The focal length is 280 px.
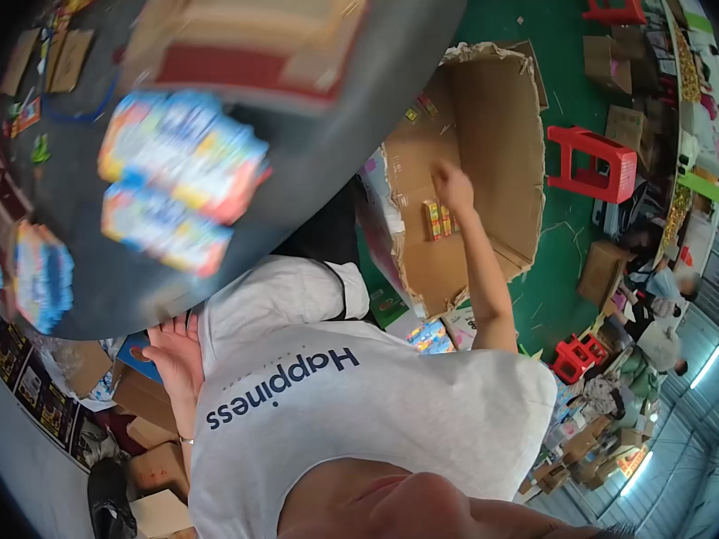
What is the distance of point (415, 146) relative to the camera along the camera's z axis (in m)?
0.703

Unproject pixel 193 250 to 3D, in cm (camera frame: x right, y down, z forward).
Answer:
(-16.9, -1.9, 24.4)

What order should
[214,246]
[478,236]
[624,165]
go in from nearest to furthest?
[214,246] < [478,236] < [624,165]

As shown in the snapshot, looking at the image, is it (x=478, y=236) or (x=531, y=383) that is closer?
(x=531, y=383)

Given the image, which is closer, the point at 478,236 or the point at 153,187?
the point at 153,187

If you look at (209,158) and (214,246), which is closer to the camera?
(209,158)

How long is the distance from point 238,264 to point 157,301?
0.118m

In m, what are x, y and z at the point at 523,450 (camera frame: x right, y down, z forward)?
(0.130, 0.146, 0.157)

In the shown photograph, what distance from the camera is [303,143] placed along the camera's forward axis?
23.6 centimetres

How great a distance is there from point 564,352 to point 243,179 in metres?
3.881

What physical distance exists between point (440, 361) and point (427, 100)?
2.210ft

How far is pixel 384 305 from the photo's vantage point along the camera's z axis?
1.153m

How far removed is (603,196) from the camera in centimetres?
101.3

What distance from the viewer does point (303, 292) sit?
37.5 cm

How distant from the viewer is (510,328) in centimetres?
38.5

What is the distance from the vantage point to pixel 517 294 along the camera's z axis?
5.444 ft

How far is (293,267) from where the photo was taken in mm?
392

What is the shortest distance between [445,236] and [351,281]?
19.86 inches

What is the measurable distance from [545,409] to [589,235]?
8.543 ft

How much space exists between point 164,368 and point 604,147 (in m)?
1.785

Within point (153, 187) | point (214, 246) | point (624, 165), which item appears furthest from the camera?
point (624, 165)

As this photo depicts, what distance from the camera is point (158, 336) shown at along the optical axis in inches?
11.74

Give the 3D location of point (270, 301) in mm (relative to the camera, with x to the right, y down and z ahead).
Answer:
(-118, 42, 350)
